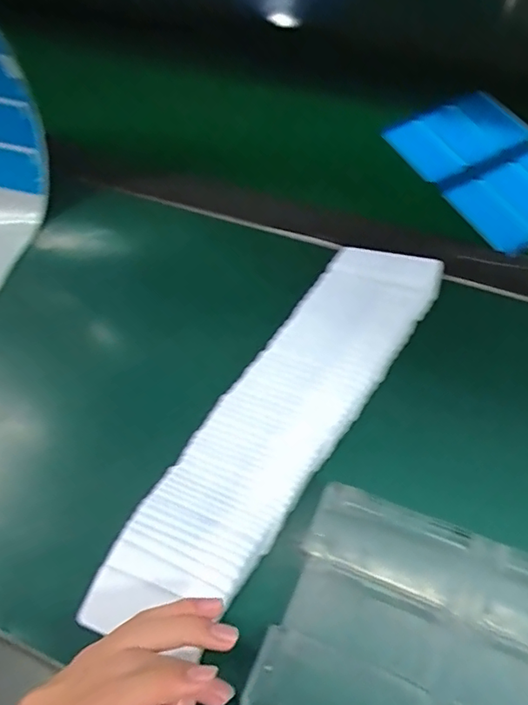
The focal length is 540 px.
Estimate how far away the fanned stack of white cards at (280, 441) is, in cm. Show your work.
Opposite edges: (389, 254), (103, 634)
Physical size: about 33.0 cm
Apparent size = sqrt((389 - 103)^2 + (634 - 254)^2) = 476 px
Distance = focal length * physical size / apparent size = 540 * 33.0 / 476 = 37.4 cm
